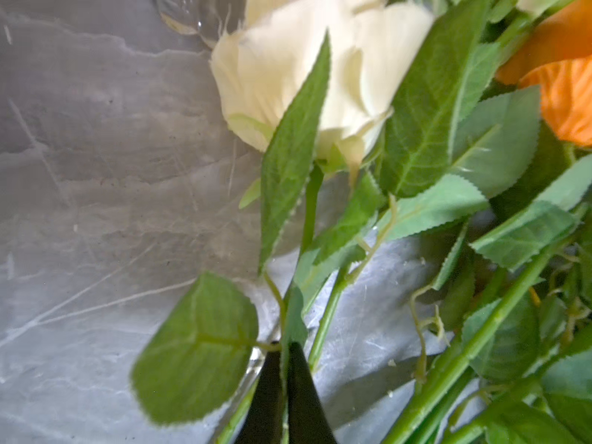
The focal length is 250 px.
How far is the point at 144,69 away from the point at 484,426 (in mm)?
229

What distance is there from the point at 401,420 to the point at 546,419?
0.06 meters

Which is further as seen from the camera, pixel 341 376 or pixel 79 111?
pixel 341 376

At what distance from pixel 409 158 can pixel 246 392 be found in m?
0.14

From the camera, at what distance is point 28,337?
0.374 ft

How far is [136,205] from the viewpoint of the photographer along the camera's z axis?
117mm

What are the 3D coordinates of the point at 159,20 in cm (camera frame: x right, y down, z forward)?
(-6.5, -9.0, 11.1)

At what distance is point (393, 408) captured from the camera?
15.6 cm

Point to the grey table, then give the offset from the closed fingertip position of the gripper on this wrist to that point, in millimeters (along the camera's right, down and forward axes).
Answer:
(58, 192), offset (-107, -61, 14)

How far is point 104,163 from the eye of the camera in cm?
11.3

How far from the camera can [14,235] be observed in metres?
0.11

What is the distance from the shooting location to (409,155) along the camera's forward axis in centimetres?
8.8

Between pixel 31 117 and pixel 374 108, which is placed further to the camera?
pixel 31 117

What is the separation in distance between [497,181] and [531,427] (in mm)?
103

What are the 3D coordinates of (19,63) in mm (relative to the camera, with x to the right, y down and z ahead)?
(-125, -67, 102)

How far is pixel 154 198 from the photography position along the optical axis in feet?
0.39

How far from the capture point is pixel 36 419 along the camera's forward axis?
0.12 metres
